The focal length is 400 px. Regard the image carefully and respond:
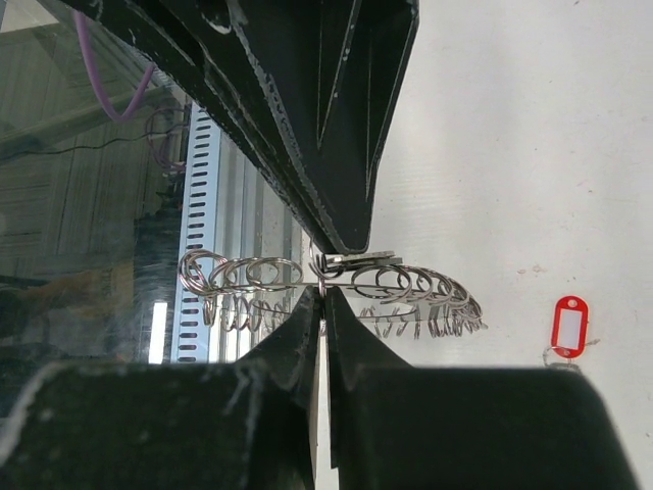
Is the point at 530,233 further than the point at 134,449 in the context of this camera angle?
Yes

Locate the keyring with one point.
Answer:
(569, 328)

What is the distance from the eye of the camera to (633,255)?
316 millimetres

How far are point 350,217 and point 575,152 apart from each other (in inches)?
12.27

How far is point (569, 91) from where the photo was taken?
360 millimetres

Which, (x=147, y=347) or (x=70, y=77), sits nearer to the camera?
(x=147, y=347)

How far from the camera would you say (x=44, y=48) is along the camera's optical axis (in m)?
0.554

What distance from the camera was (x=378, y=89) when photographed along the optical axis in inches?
5.11

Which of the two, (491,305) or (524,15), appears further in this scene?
(524,15)

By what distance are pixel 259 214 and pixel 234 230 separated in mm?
30

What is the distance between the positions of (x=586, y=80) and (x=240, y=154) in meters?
0.339

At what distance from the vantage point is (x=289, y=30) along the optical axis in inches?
4.21

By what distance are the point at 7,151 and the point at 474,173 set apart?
0.554 m

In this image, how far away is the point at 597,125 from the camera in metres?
0.347

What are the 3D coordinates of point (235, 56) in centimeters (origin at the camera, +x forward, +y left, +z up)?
(9.7, 2.3, 4.7)

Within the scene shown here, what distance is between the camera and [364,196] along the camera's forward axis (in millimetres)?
132

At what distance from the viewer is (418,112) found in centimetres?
38.4

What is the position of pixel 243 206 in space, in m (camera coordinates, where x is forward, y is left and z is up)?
(0.401, 0.085, 0.041)
